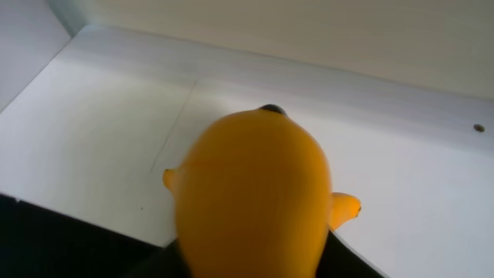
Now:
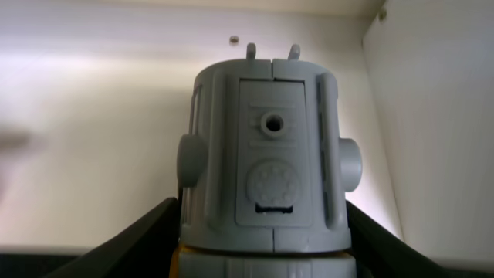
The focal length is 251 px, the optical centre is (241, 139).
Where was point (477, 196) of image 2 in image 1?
out of view
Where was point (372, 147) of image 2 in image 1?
out of view
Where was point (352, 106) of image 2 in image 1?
out of view
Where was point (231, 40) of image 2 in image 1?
[477, 128]
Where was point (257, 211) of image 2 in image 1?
moved
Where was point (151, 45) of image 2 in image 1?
[398, 122]
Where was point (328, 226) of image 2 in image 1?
moved
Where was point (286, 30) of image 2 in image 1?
out of view
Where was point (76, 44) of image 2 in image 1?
[328, 109]
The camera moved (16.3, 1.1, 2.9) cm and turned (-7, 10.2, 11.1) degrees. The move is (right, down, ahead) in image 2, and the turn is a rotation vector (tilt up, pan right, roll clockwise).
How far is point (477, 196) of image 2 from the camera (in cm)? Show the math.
In image 1: out of view, so can't triangulate
Estimated depth ≈ 11.4 cm
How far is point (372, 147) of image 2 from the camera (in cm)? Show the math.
In image 1: out of view, so can't triangulate
Estimated depth ≈ 17.4 cm
